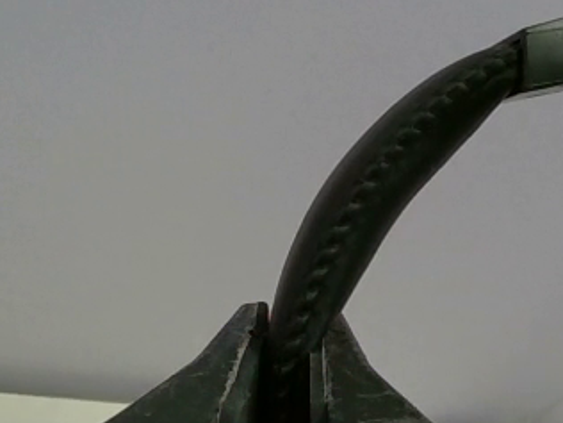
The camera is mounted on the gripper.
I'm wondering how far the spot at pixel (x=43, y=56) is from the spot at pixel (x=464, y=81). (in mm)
402

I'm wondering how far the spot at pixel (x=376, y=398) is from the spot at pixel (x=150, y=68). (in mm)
428

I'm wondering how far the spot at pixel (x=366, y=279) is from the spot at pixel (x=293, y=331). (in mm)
565

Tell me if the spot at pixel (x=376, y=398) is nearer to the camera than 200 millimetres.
yes

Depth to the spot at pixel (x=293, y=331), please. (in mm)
114

